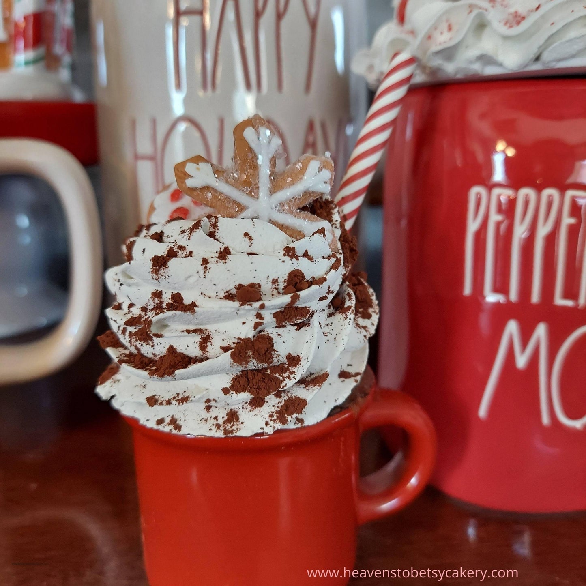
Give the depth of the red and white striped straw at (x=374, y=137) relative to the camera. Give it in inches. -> 8.8
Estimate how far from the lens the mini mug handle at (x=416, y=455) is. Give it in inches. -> 8.0
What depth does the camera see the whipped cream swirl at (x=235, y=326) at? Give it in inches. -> 7.1
